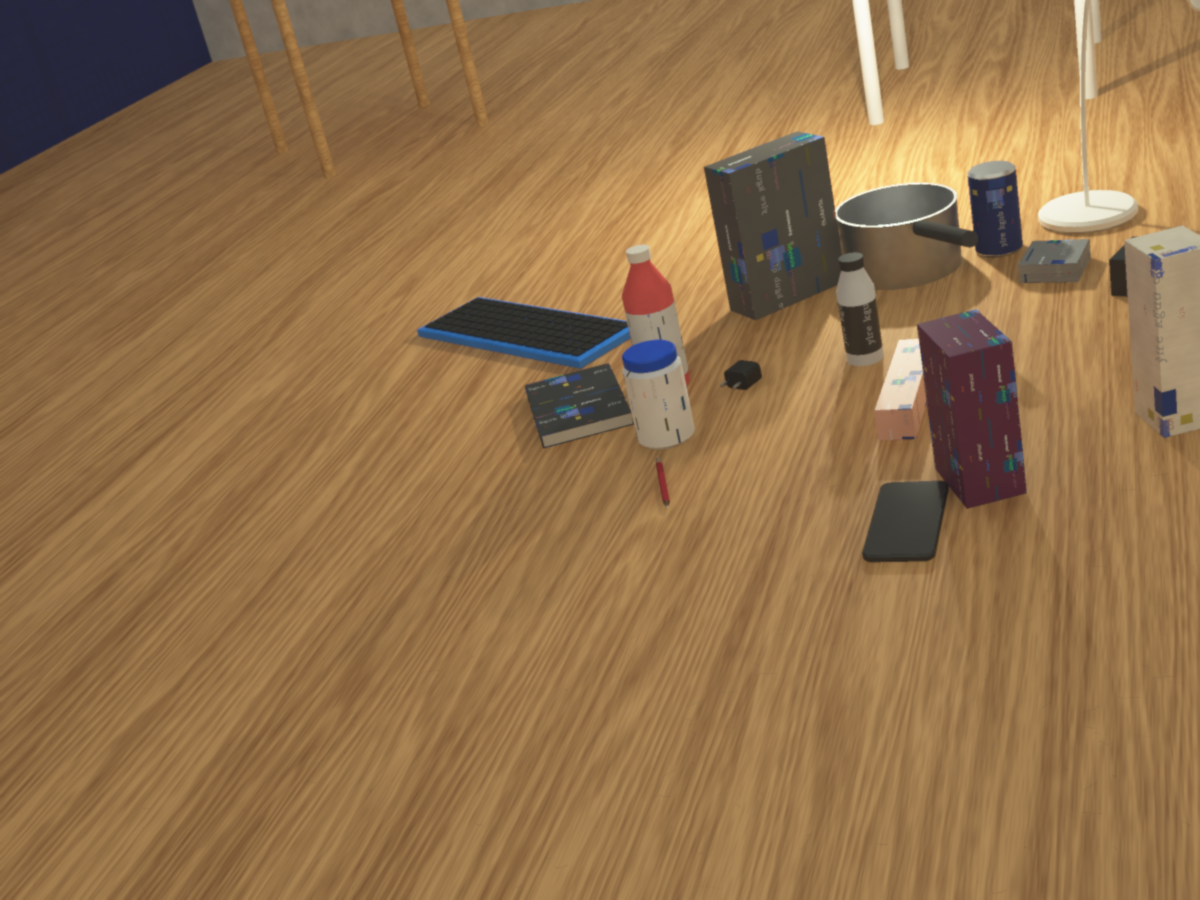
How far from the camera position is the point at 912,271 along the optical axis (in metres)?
2.08

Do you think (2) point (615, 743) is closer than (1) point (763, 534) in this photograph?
Yes

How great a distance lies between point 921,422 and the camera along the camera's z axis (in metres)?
1.73

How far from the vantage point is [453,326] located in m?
2.29

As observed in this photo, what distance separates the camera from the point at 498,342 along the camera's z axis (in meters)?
2.20

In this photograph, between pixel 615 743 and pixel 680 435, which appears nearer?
pixel 615 743

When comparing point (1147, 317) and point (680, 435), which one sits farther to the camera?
point (680, 435)

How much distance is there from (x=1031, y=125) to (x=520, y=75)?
1.62m

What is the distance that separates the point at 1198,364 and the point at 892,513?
1.151 ft

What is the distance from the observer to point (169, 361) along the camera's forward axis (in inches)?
97.39

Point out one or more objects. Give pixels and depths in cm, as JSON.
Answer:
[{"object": "pot", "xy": [907, 242], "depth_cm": 206.1}, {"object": "box", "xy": [775, 224], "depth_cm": 207.2}]

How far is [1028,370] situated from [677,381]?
1.370 ft

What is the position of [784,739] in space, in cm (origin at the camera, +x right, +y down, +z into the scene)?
(15.6, 24.5, 128.0)

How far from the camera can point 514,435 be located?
1936 millimetres

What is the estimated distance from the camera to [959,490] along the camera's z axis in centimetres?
155.5

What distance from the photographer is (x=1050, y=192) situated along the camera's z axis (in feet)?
7.57

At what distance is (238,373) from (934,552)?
126.9cm

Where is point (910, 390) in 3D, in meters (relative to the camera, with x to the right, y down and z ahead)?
(0.354, -0.068, 1.724)
